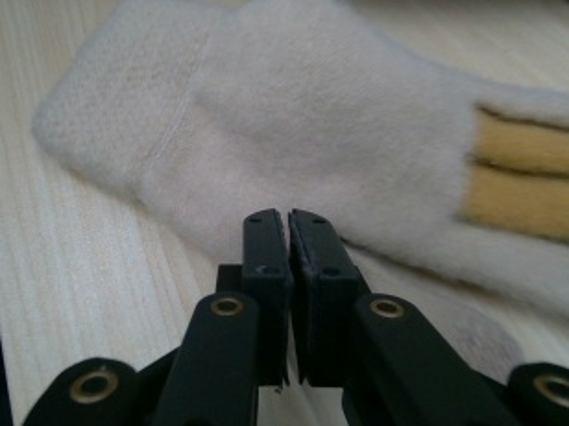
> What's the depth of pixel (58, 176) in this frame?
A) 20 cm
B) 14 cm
B
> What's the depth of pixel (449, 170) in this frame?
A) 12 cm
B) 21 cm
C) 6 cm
A
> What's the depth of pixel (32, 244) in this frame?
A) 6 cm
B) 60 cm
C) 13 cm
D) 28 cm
C
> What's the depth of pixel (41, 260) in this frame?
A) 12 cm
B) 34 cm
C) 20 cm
A
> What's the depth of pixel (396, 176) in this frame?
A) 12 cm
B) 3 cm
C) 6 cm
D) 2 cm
A
